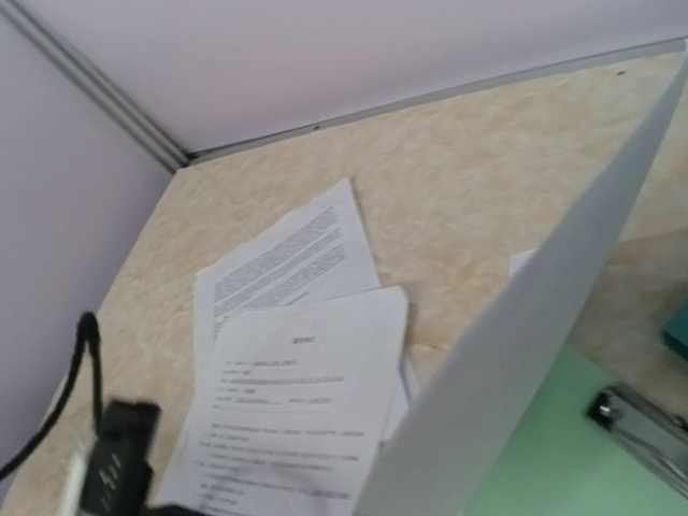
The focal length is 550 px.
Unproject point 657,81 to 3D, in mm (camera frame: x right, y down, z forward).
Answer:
(266, -148, 408)

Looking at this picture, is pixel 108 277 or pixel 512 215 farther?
pixel 108 277

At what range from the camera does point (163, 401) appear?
1.738 ft

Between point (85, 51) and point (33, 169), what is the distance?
0.615 feet

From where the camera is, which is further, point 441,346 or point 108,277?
point 108,277

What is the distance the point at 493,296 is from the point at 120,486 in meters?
0.279

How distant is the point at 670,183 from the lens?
1.152 feet

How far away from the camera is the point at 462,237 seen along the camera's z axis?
0.436 m

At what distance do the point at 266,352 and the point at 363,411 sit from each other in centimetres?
13.2

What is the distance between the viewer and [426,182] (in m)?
0.499

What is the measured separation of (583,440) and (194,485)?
1.033ft

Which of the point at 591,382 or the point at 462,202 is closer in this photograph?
the point at 591,382

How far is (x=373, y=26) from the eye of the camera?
0.550 meters

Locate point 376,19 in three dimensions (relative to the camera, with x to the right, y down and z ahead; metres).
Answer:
(0.040, -0.248, 0.542)

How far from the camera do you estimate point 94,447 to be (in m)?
0.205

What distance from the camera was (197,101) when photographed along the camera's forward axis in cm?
75.4

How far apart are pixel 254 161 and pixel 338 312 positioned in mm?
325

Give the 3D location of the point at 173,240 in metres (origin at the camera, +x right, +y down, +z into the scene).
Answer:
(-0.221, -0.024, 0.717)

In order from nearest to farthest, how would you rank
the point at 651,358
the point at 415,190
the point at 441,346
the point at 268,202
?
the point at 651,358 → the point at 441,346 → the point at 415,190 → the point at 268,202

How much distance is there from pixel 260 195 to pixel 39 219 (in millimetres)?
334

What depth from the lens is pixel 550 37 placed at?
487 millimetres

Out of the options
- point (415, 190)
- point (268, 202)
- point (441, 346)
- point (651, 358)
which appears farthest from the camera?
point (268, 202)

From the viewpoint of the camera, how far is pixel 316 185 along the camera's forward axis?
1.953 ft
